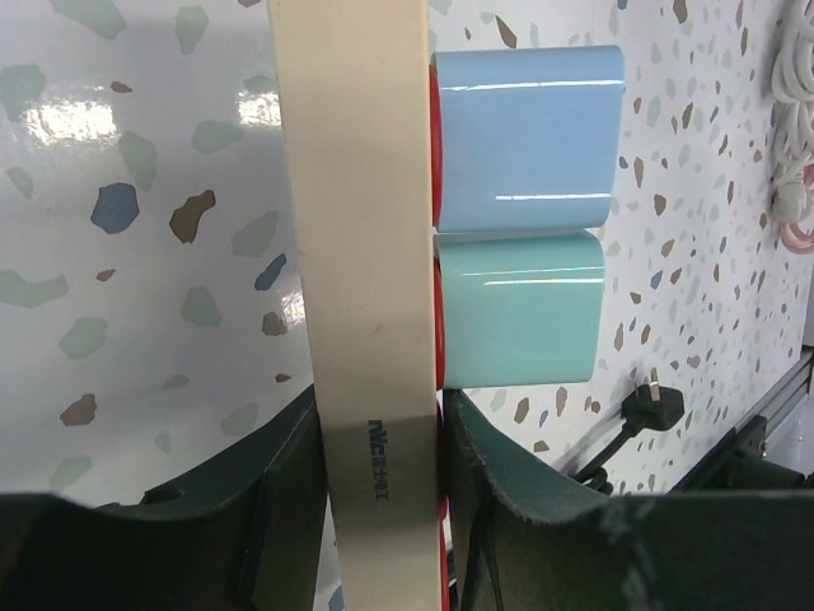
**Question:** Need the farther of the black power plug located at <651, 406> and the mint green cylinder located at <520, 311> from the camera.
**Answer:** The black power plug is the farther one.

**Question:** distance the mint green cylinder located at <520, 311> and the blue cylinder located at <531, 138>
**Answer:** roughly 42 mm

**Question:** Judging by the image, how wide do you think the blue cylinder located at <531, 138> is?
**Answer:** 42 mm, roughly.

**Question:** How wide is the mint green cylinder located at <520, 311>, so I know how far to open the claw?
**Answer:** Probably around 40 mm.

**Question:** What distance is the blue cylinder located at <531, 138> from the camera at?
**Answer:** That's 115 mm.

